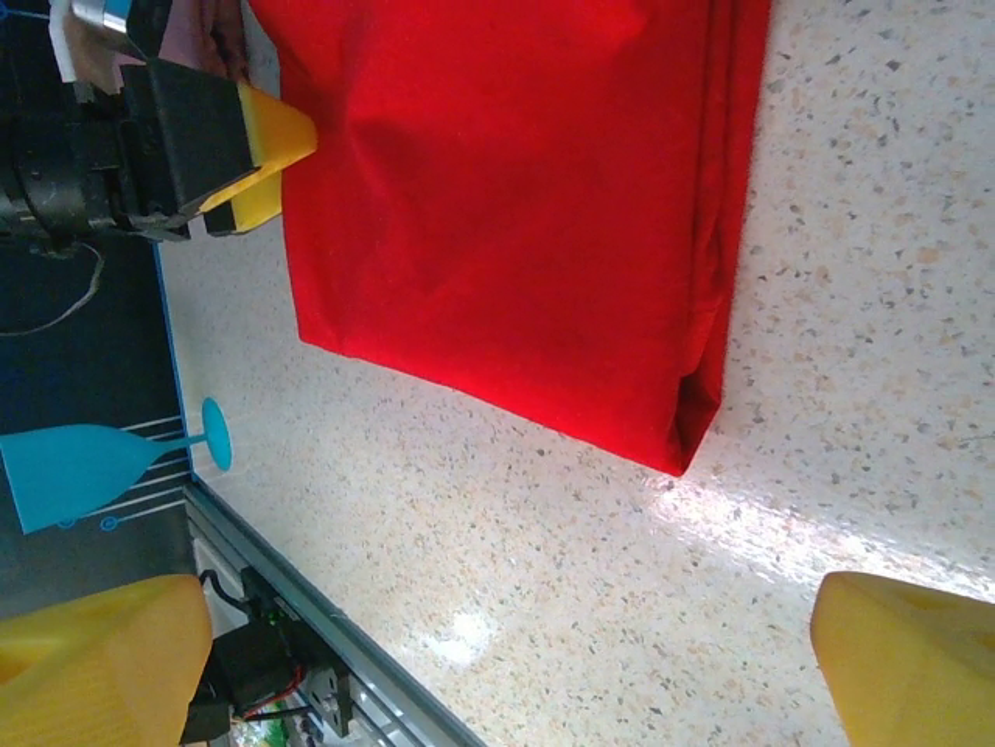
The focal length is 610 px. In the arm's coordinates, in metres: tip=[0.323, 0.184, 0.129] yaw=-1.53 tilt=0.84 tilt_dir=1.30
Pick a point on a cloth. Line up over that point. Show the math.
Cloth: pixel (513, 213)
Where the gripper would land: (815, 432)
Offset right in the picture ~ -0.096 m
Offset up in the picture ~ 0.063 m
Picture right, in the arm's axes = (cos(yaw), sin(yaw)) = (cos(-1.53), sin(-1.53)) = (0.041, -0.999)
Picture up, in the arm's axes = (-sin(yaw), cos(yaw)) = (0.999, 0.041)
Move = offset right * picture right + offset up * picture up = -0.096 * (0.041, -0.999) + 0.063 * (0.999, 0.041) = (0.059, 0.098) m
New position = tip + move = (0.323, 0.184) + (0.059, 0.098) = (0.382, 0.282) m
Length of the move = sqrt(0.059**2 + 0.098**2) = 0.114 m
Lined up already (within 0.02 m)? 0.114 >= 0.02, so no
